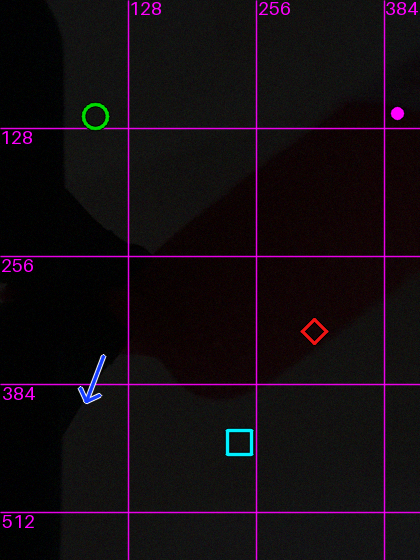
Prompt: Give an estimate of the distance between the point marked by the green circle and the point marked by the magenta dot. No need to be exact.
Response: The real-world distance between the point marked by the green circle and the point marked by the magenta dot is approximately 21 centimeters.

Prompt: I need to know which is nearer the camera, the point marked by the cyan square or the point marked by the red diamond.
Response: Measured from the camera, the closer of the point marked by the cyan square and the point marked by the red diamond is the point marked by the red diamond.

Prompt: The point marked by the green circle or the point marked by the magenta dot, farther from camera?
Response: Of the point marked by the green circle and the point marked by the magenta dot, the more distant from the viewpoint is the point marked by the green circle.

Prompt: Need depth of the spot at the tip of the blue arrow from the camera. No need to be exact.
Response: The photo places the spot at the tip of the blue arrow at a depth of 25 centimeters.

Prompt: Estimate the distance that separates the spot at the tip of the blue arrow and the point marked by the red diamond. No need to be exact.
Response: The actual distance between the spot at the tip of the blue arrow and the point marked by the red diamond is close to 21 centimeters.

